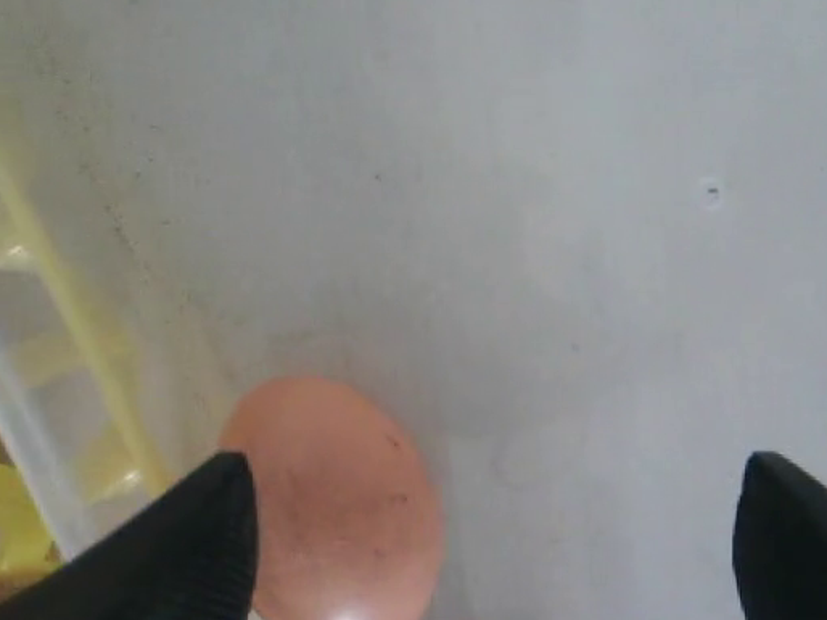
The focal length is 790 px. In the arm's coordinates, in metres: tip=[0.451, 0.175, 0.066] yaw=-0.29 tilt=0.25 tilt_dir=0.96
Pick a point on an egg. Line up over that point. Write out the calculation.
Egg: at (343, 524)
Going straight down, the gripper lands at: (478, 405)
Offset right in the image ~ -0.026 m
Offset up in the image ~ -0.010 m
Image right, in the arm's axes = (cos(yaw), sin(yaw)) = (cos(-0.29), sin(-0.29)) = (0.958, -0.286)
Image up, in the arm's axes = (-sin(yaw), cos(yaw)) = (0.286, 0.958)
Move = offset right * image right + offset up * image up = -0.026 * (0.958, -0.286) + (-0.010) * (0.286, 0.958) = (-0.028, -0.002) m
Goal = tip + move = (0.451, 0.175) + (-0.028, -0.002) = (0.423, 0.173) m
Length of the move = sqrt((-0.028)**2 + (-0.002)**2) = 0.028 m
Lined up before the move (within 0.02 m)? 0.028 >= 0.02, so no
